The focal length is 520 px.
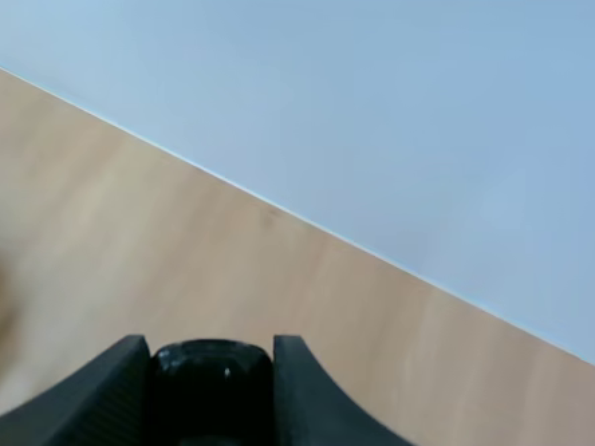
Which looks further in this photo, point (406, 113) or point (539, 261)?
point (539, 261)

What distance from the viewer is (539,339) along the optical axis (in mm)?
371

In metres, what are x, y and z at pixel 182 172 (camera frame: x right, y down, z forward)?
(-0.087, -0.039, 0.388)

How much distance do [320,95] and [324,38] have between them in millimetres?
39

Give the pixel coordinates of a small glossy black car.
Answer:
(211, 389)

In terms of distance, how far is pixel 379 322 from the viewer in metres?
0.360

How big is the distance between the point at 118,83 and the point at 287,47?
0.503 feet

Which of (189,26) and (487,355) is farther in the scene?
(487,355)

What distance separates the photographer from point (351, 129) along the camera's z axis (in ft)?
0.925

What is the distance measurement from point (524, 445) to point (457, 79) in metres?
0.245

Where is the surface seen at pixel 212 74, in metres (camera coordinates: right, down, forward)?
(-0.049, -0.085, 0.293)

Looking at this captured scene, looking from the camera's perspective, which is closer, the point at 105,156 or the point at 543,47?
the point at 543,47

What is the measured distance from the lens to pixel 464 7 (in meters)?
0.192

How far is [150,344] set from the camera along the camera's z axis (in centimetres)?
33.0

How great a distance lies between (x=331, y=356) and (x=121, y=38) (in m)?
0.239

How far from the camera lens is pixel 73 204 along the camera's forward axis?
1.195ft

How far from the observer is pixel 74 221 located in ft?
1.178

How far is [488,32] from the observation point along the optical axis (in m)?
0.197
